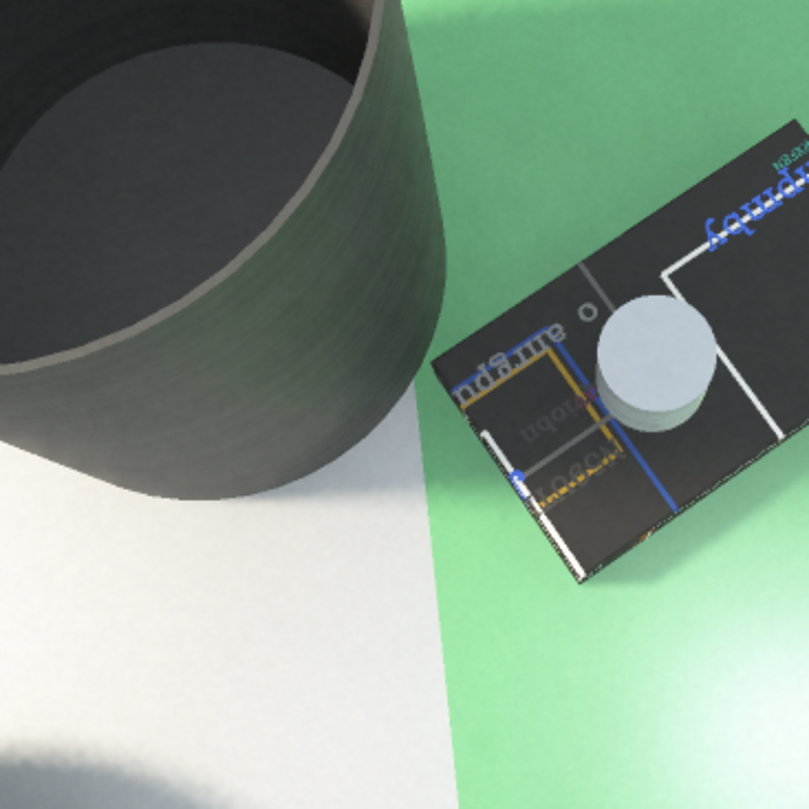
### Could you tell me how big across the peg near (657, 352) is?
1.8 cm

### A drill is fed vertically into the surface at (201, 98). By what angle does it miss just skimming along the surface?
90 degrees

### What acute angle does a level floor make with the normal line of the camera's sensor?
78 degrees

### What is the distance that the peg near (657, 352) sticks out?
1.8 cm

